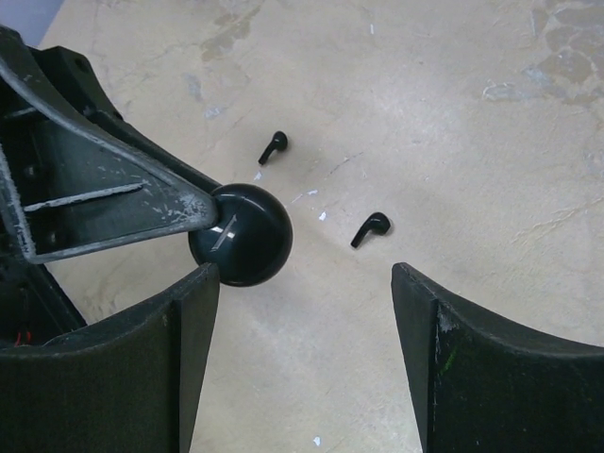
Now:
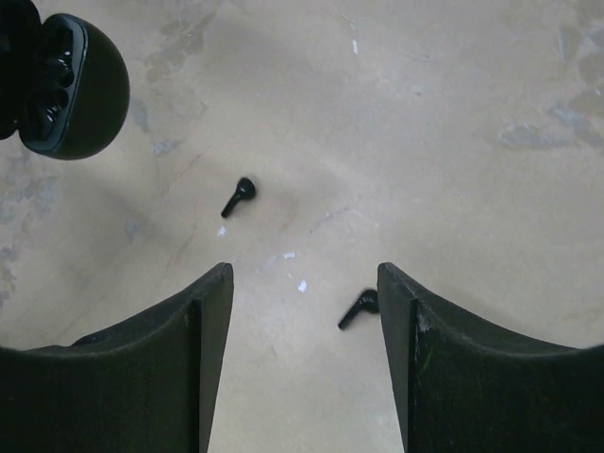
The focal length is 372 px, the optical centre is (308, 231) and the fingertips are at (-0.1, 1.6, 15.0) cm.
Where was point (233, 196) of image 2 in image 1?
[269, 145]
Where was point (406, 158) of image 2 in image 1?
[409, 112]
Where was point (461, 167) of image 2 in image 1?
[453, 117]
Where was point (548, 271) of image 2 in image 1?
[520, 193]
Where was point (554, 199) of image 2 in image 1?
[525, 138]
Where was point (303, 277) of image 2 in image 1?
[323, 209]
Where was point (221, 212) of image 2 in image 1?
[258, 160]
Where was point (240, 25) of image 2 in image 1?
[280, 16]
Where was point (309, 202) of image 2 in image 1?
[330, 150]
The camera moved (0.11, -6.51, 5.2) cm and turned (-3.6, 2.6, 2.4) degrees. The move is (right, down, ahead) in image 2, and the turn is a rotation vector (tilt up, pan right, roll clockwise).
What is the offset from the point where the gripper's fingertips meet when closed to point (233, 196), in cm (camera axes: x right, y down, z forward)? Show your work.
In image 1: (269, 145)
Lens distortion: small
Corrected for the turn = (269, 145) rotated by (3.6, -2.6, -2.4) degrees = (247, 121)
Disparity in y = 121 - 196 = -75 px
Pixels from centre = 121 - 231 = -110 px
Depth = (focal length · move down - pixels from centre · move ahead) / disparity = (372 · (-6.51) - (-110) · 5.2) / (-75) = (-2421.72 - (-572)) / (-75) = -1849.72 / (-75) = 24.7 cm
Right of the camera = (x - centre x) · depth / focal length = (233 - 308) · 24.7 / 372 = -5.0 cm
Down from the camera = (y - centre y) · depth / focal length = (196 - 231) · 24.7 / 372 = -2.3 cm
Offset = (right, down, depth) - fingertips = (-5.0, -2.3, 24.7) - (-0.1, 1.6, 15.0) = (-4.9, -3.9, 9.7) cm
Between the fingers? no
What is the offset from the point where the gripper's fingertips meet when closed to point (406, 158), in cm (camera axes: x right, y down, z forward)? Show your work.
In image 1: (409, 112)
Lens distortion: small
Corrected for the turn = (409, 112) rotated by (3.6, -2.6, -2.4) degrees = (388, 83)
Disparity in y = 83 - 158 = -75 px
Pixels from centre = 83 - 231 = -148 px
Depth = (focal length · move down - pixels from centre · move ahead) / disparity = (372 · (-6.51) - (-148) · 5.2) / (-75) = (-2421.72 - (-769.6)) / (-75) = -1652.12 / (-75) = 22.0 cm
Right of the camera = (x - centre x) · depth / focal length = (406 - 308) · 22.0 / 372 = 5.8 cm
Down from the camera = (y - centre y) · depth / focal length = (158 - 231) · 22.0 / 372 = -4.3 cm
Offset = (right, down, depth) - fingertips = (5.8, -4.3, 22.0) - (-0.1, 1.6, 15.0) = (5.9, -5.9, 7.0) cm
Between the fingers? no
